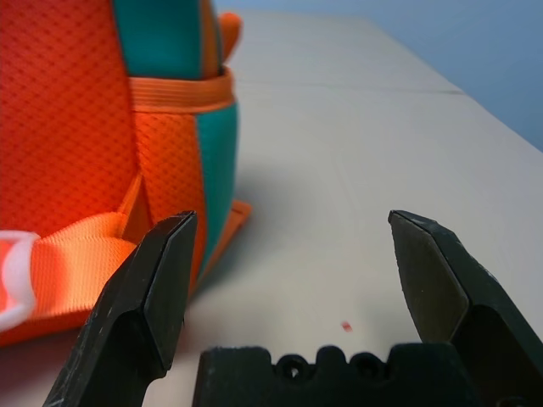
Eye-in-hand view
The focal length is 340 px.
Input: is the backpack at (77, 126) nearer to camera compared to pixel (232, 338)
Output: yep
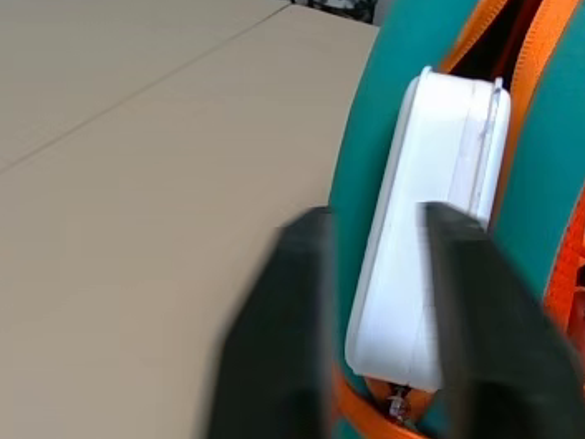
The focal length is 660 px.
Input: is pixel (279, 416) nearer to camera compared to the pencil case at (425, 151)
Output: yep
